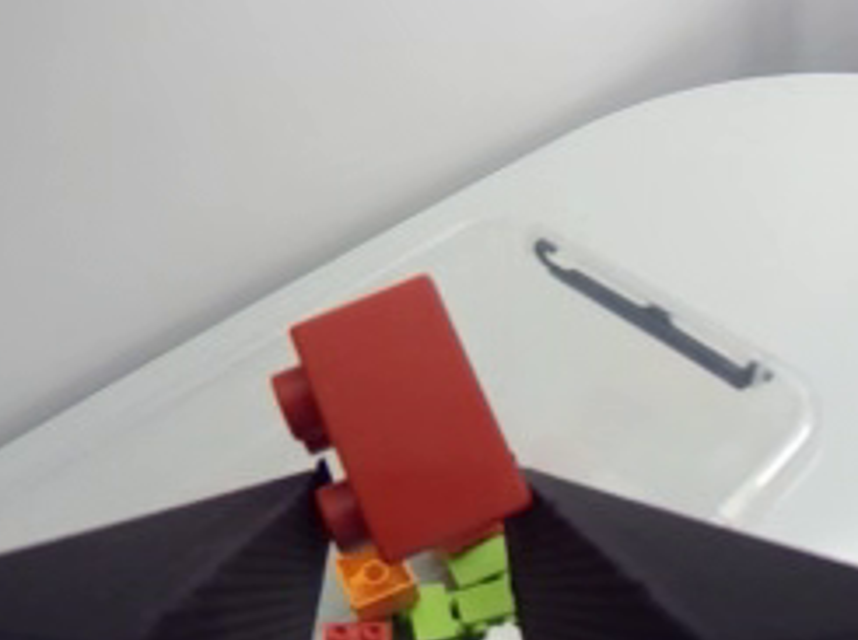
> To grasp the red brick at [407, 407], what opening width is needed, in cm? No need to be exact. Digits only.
2
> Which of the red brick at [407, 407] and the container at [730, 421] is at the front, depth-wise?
red brick
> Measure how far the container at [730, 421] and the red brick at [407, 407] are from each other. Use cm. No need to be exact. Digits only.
24
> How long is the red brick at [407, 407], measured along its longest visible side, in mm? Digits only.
32
